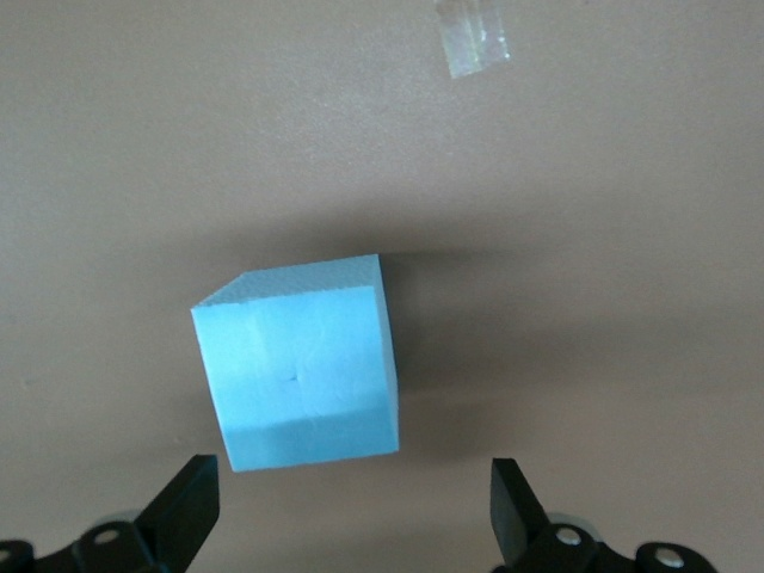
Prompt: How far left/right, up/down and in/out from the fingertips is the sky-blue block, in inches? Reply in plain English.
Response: Move 0.8 inches left, 1.8 inches up and 0.2 inches back.

